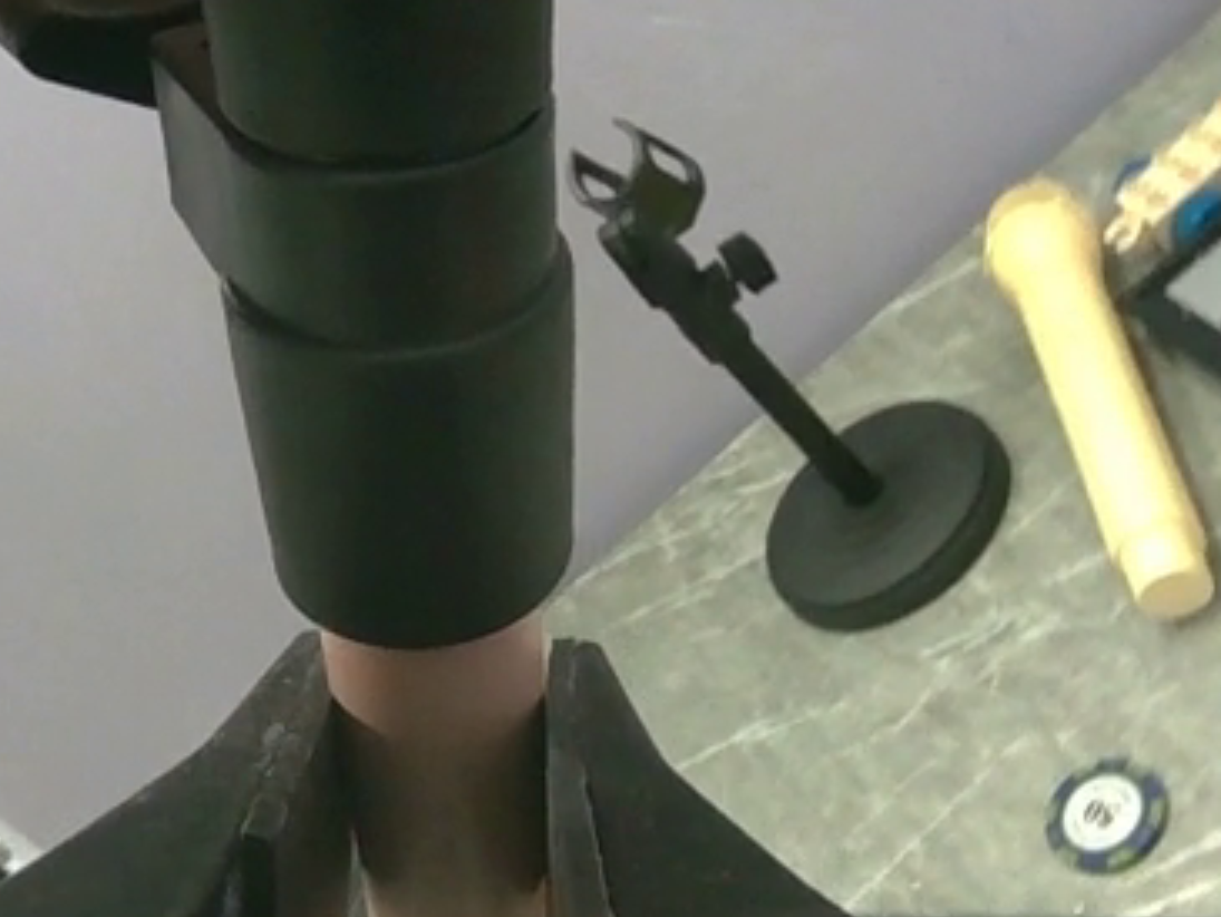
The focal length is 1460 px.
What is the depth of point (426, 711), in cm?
11.2
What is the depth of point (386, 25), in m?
0.081
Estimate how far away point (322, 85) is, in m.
0.083
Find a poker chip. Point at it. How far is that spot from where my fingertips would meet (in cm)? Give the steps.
Where the fingertips would meet: at (451, 661), depth ≈ 14.9 cm
Poker chip: at (1105, 821), depth ≈ 46.3 cm
Ahead = object depth - fingertip depth = 46.3 - 14.9 = 31.4 cm
Right of the fingertips ≈ 19.7 cm
Down from the fingertips ≈ 9.1 cm
Total distance = √(ahead² + right² + down²) = √(31.4² + 19.7² + 9.1²) = 38.2 cm
